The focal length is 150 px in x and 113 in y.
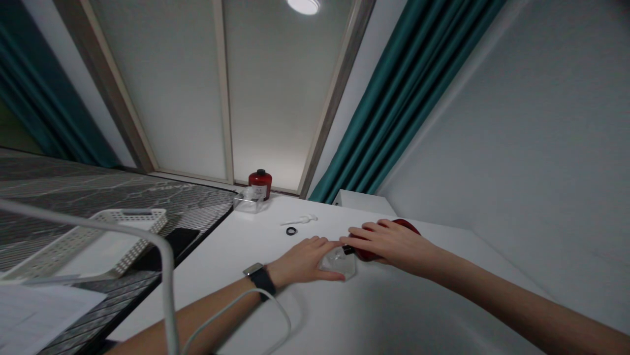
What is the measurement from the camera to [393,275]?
37.9 cm

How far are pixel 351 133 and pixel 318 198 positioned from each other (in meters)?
0.801

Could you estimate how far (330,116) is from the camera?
110.5cm

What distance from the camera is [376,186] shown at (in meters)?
1.349

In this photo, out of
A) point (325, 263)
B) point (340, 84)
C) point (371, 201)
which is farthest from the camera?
point (371, 201)

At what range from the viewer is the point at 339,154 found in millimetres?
1184

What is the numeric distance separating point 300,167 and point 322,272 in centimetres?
148.1

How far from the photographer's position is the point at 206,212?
69.6cm

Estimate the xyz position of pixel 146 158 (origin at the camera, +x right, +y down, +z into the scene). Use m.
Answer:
(-1.838, -0.313, 1.691)

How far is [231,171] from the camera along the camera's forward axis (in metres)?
1.715

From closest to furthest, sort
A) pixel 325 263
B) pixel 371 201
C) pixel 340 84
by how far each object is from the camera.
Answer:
pixel 325 263, pixel 340 84, pixel 371 201

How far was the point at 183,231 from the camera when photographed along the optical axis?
0.579 metres

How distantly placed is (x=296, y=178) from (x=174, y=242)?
49.50 inches

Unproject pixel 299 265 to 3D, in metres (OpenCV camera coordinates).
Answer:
(-0.028, 0.215, 0.293)

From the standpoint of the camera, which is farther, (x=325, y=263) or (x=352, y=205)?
(x=352, y=205)

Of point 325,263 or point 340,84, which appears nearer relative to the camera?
point 325,263

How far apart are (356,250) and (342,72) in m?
1.215

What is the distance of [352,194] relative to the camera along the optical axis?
1.263 meters

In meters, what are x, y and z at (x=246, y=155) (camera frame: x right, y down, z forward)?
(-0.683, -0.324, 1.539)

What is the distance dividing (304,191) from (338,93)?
1.107 meters

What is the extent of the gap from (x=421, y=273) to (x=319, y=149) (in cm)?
116.6

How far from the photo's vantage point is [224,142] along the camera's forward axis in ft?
4.826
